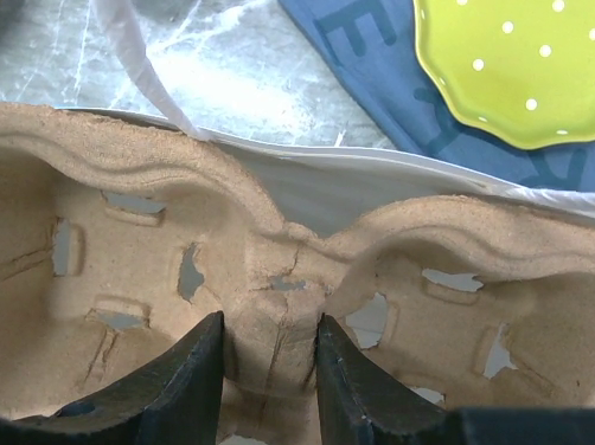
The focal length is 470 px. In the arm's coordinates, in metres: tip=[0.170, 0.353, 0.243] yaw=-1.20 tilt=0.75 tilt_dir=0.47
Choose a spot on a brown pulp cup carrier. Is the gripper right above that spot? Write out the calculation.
Brown pulp cup carrier: pixel (7, 331)
Spot straight below the gripper: (269, 327)
Offset right in the picture ≈ -0.083 m
Offset up in the picture ≈ -0.001 m
Picture right, in the arm's axes = (cos(yaw), sin(yaw)) = (cos(-1.20), sin(-1.20)) = (0.362, -0.932)
Picture up, in the arm's axes = (-sin(yaw), cos(yaw)) = (0.932, 0.362)
Move = offset right × picture right + offset up × picture up = -0.083 × (0.362, -0.932) + (-0.001) × (0.932, 0.362) = (-0.031, 0.077) m
Target = tip + move = (0.170, 0.353) + (-0.031, 0.077) = (0.139, 0.430) m
Distance to move = √((-0.031)² + 0.077²) = 0.083 m
Lined up (within 0.02 m)? 0.083 ≥ 0.02, so no
